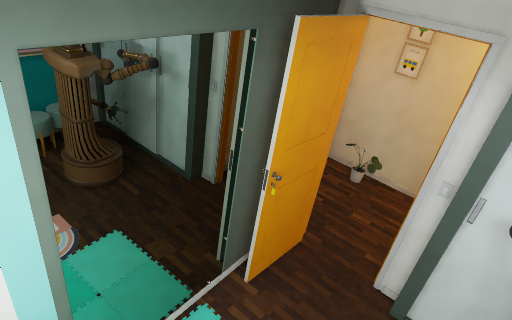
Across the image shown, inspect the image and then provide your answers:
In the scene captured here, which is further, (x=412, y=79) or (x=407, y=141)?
(x=407, y=141)

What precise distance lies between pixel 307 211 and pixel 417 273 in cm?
101.0

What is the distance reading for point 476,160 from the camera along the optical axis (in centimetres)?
204.9

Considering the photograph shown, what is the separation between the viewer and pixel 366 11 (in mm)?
2319

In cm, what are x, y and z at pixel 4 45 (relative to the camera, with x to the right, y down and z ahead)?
(-72.2, -32.9, 98.9)

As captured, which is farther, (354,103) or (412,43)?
(354,103)

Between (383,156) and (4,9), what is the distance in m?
4.22

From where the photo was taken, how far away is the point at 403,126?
415.9 cm

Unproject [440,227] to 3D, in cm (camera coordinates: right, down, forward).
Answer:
(124.1, 45.4, 231.6)

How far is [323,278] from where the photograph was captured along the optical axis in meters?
3.03

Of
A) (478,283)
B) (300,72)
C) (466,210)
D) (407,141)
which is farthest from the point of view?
(407,141)

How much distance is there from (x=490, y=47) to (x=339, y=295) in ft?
6.93

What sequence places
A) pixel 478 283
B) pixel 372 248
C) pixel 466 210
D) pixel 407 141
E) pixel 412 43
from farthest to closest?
pixel 407 141 > pixel 412 43 > pixel 372 248 > pixel 478 283 > pixel 466 210

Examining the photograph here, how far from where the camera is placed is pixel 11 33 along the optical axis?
99.0 cm

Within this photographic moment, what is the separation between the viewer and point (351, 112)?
4517 mm

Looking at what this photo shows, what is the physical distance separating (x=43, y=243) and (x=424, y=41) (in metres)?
3.90

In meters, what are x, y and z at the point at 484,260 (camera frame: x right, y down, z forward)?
(1.495, 0.658, 2.254)

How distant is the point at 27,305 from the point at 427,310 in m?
2.62

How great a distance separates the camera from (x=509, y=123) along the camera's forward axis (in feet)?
6.20

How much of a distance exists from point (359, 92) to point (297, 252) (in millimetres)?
2250

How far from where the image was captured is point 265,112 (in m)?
2.27

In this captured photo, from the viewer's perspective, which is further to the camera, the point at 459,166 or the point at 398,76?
the point at 398,76

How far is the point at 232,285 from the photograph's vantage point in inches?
111.26
